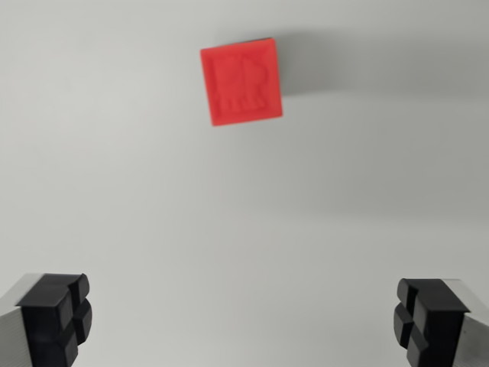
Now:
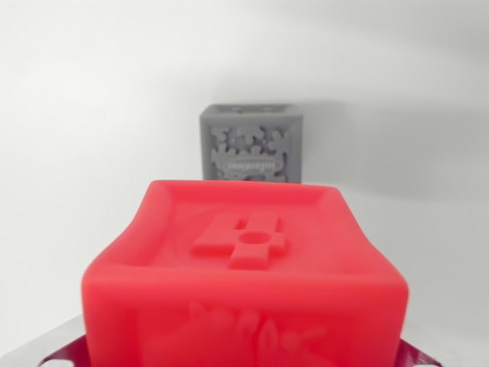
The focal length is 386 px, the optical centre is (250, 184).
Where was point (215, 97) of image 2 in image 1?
[213, 42]
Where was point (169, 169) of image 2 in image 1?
[191, 100]
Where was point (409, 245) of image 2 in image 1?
[366, 128]
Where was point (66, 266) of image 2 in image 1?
[132, 183]
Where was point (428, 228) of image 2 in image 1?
[376, 113]
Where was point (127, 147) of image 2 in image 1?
[161, 90]
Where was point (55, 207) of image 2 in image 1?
[119, 140]
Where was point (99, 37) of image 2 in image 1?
[133, 16]
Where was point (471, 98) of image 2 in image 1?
[387, 15]
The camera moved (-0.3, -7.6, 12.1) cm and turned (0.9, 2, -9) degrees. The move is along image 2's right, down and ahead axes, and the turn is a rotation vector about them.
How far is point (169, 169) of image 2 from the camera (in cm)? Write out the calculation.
Same point in image 1: (191, 100)
Lens distortion: small
With the camera's turn undone = (191, 100) rotated by (-0.9, -2, 9) degrees = (191, 97)
Disparity in y = 97 - 169 = -72 px
Pixels from centre = 97 - 184 = -87 px
Depth = (focal length * move down - pixels from centre * move ahead) / disparity = (386 * (-7.6) - (-87) * 12.1) / (-72) = (-2933.6 - (-1052.7)) / (-72) = -1880.9 / (-72) = 26.1 cm
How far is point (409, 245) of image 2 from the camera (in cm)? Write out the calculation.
Same point in image 1: (366, 128)
Lens distortion: small
With the camera's turn undone = (366, 128) rotated by (-0.9, -2, 9) degrees = (358, 152)
Disparity in y = 152 - 245 = -93 px
Pixels from centre = 152 - 184 = -32 px
Depth = (focal length * move down - pixels from centre * move ahead) / disparity = (386 * (-7.6) - (-32) * 12.1) / (-93) = (-2933.6 - (-387.2)) / (-93) = -2546.4 / (-93) = 27.4 cm
